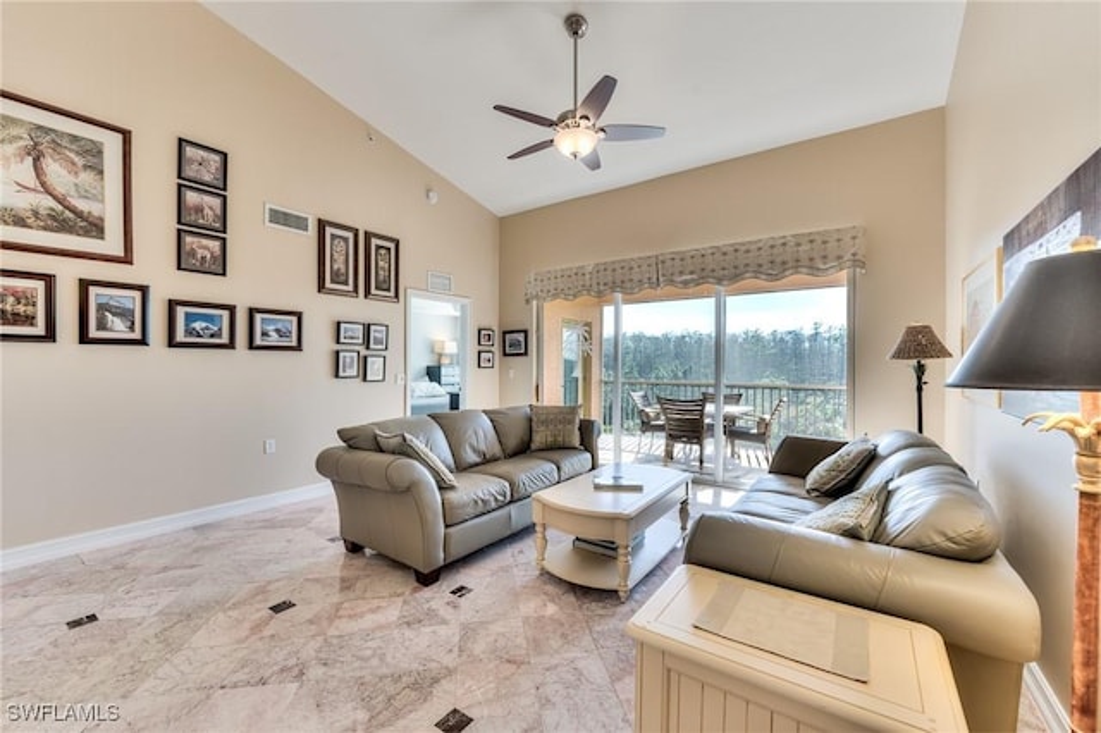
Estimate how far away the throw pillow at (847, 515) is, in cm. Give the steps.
Edge pixels: (796, 525), (888, 482)
Real size ≈ 35.5 cm
Size in pixels = √((888 - 796)² + (525 - 482)²) = 102 px
Focal length ≈ 450 px
Depth = focal length · real size / size in pixels = 450 · 35.5 / 102 = 156.6 cm
